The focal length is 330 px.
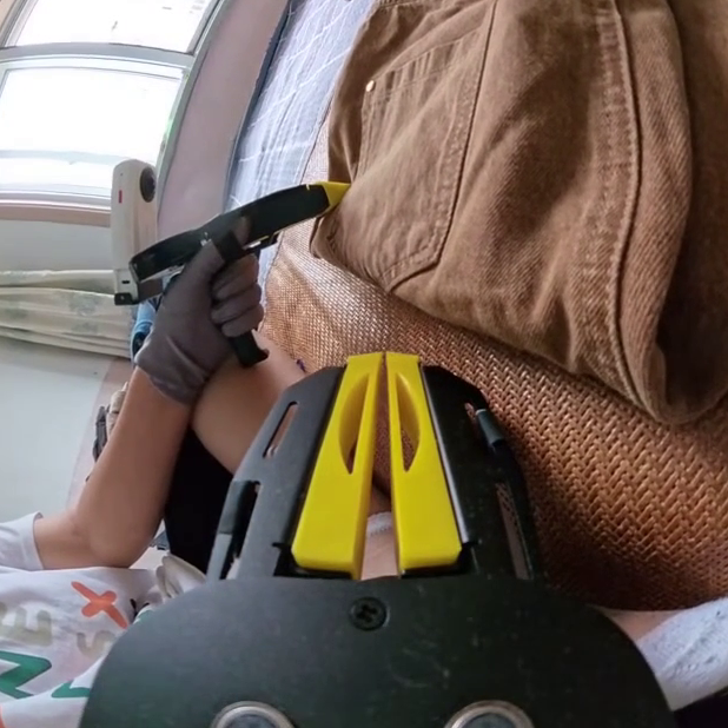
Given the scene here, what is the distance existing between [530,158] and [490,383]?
119 mm

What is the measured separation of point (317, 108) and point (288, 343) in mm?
506

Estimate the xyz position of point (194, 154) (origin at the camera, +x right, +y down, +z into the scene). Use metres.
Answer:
(-1.150, -1.369, 1.790)

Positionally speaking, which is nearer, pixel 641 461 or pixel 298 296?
pixel 641 461

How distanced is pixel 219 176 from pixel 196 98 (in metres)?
0.575

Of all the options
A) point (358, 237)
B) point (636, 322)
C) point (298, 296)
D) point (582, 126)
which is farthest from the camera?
point (298, 296)

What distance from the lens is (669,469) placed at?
3.44 inches

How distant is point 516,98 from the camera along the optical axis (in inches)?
4.06

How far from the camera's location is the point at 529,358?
16.0cm

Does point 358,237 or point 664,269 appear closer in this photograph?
point 664,269

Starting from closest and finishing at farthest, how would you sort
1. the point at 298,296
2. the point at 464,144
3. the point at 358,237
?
the point at 464,144
the point at 358,237
the point at 298,296

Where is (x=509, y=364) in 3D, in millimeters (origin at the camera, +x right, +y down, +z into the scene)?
(80, 0, 171)

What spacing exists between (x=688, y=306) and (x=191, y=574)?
0.492 meters

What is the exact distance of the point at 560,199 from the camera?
0.104 m

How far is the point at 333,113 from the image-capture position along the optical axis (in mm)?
326

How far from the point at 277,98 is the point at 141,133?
152.8 cm

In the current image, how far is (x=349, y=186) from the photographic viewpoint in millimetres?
339

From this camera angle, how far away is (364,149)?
0.325m

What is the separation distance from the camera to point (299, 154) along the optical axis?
0.616 metres

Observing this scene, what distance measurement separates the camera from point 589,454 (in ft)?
0.393

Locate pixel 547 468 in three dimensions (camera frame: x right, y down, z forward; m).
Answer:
(0.086, 0.050, 0.138)

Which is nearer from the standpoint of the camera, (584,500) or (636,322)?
(636,322)

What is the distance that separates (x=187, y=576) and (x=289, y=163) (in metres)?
0.812
